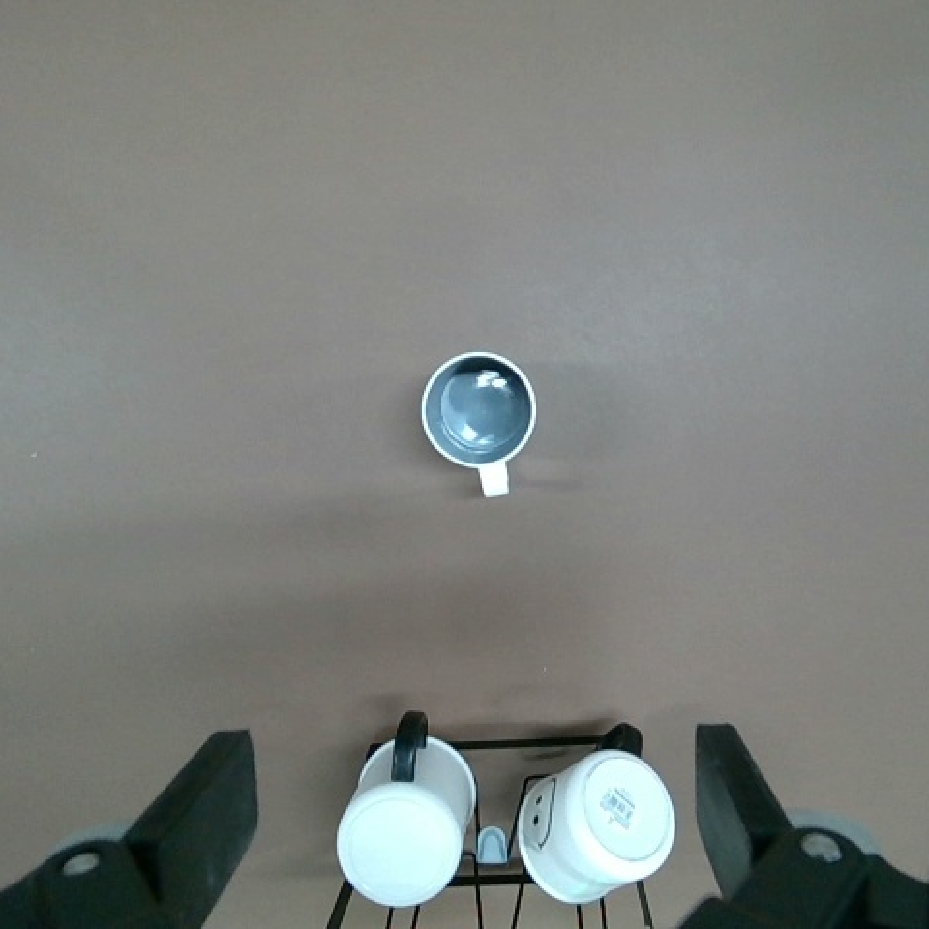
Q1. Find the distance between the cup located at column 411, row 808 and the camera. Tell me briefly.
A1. Its depth is about 513 millimeters.

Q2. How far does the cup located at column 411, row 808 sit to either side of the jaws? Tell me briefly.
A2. Something like 65 millimeters to the left.

